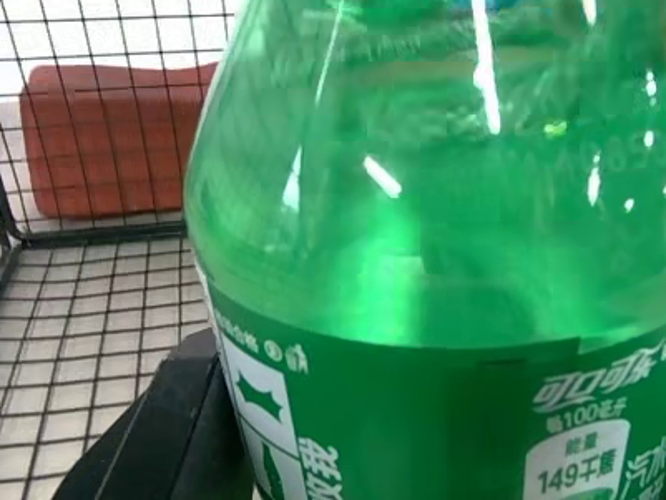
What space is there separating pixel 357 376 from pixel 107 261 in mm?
245

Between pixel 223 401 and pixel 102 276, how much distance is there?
8.36 inches

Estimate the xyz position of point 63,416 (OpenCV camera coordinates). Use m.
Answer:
(-0.081, 0.050, 0.201)

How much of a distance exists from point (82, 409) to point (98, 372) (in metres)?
0.018

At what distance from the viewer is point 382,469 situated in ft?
0.192

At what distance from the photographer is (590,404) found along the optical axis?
0.179 ft

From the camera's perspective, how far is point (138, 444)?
0.068m

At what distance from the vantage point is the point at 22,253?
0.946 ft

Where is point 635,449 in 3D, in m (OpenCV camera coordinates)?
(0.029, 0.019, 0.059)

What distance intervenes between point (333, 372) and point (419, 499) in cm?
1.5

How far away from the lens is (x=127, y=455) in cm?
6.6

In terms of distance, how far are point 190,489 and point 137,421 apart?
10mm

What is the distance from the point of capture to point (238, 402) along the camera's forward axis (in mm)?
68

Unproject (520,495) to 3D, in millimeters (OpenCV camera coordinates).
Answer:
(17, 23, 58)

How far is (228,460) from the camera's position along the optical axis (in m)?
0.075

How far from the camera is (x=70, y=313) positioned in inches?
9.94

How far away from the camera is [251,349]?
60 mm
